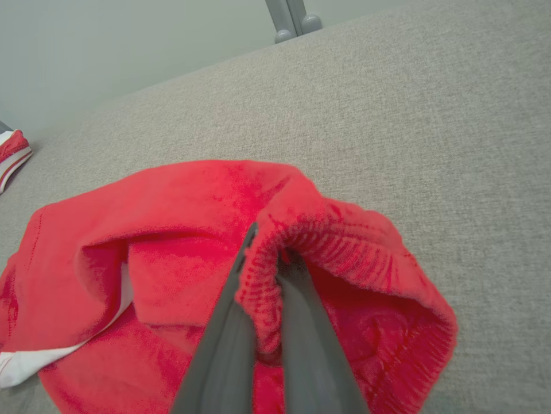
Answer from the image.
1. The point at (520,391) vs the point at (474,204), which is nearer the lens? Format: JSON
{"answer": "point at (520,391)"}
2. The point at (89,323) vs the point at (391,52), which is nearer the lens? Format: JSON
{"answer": "point at (89,323)"}
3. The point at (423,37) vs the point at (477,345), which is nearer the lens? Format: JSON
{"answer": "point at (477,345)"}
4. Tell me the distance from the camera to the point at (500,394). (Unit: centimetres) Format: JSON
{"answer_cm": 10.4}
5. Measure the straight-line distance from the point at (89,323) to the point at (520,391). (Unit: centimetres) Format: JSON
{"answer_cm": 20.5}
